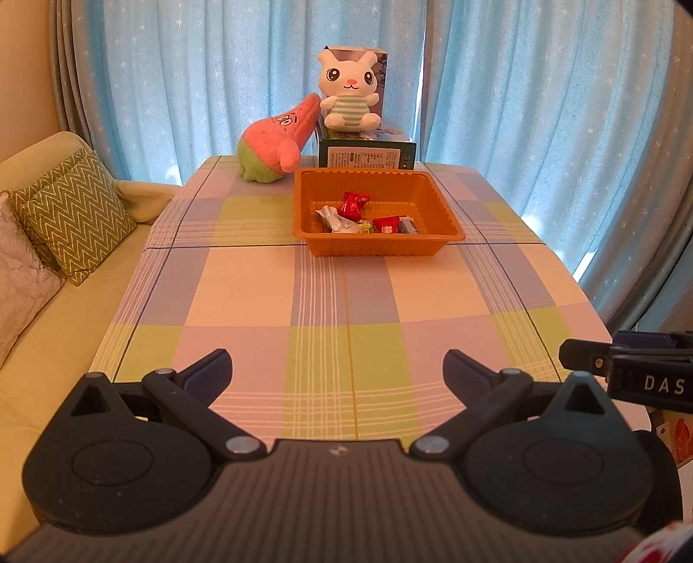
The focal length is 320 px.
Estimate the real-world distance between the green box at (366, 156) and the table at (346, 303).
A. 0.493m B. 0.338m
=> B
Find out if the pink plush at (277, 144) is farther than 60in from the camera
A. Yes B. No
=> B
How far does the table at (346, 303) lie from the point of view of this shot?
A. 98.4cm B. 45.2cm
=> B
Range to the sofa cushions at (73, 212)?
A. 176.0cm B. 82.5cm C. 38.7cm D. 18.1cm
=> B
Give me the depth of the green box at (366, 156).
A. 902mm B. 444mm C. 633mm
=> C
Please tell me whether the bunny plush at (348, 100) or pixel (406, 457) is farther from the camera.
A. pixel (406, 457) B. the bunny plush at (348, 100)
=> B
